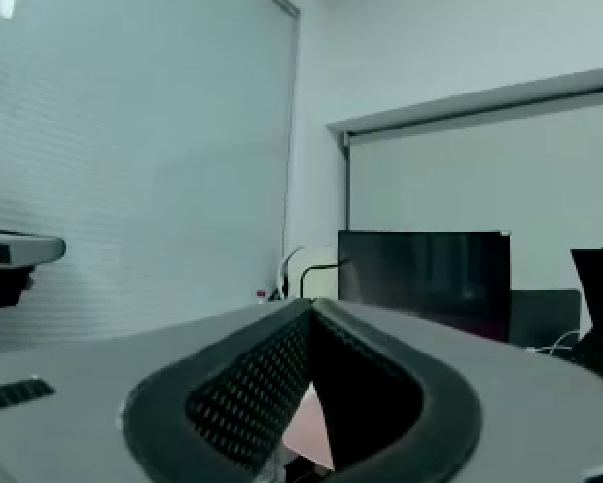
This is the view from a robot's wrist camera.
Operator: Estimate, in the real 3D scene, the distance from the surface at 137,55 to the surface at 421,271.
Robot: roughly 45.7 in
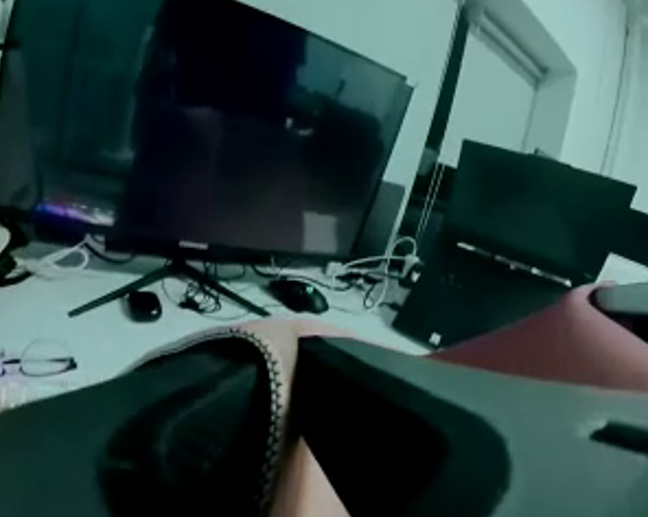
Operator: Estimate, in the real 3D scene, the distance from the surface at 454,115 to the surface at 213,187.
Robot: roughly 44.2 in
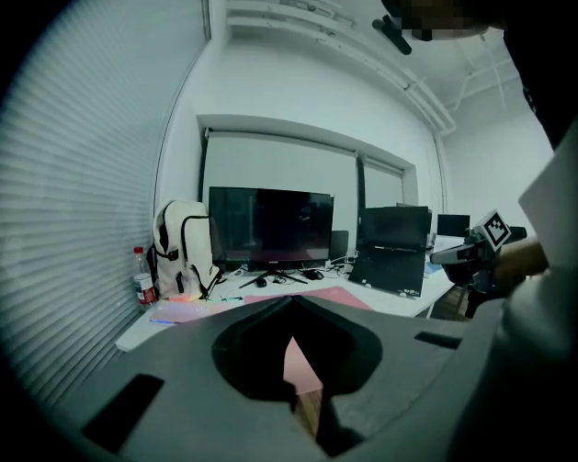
Operator: Estimate, in the real 3D scene, the distance from the surface at 370,188 to the surface at 174,298.
Robot: roughly 67.1 in
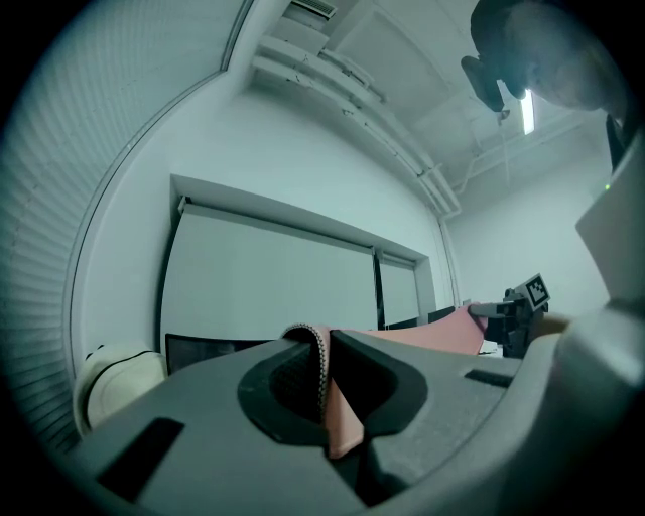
Operator: Estimate, in the real 3D scene, the distance from the surface at 315,179 to the surface at 333,292.
Robot: roughly 27.9 in
